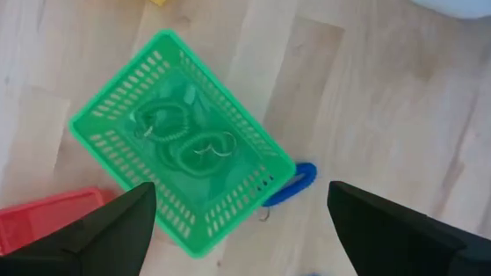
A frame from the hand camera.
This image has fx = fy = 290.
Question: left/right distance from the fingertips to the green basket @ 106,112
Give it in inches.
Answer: Left 4.1 inches

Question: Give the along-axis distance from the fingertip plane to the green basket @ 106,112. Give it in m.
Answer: 0.145 meters

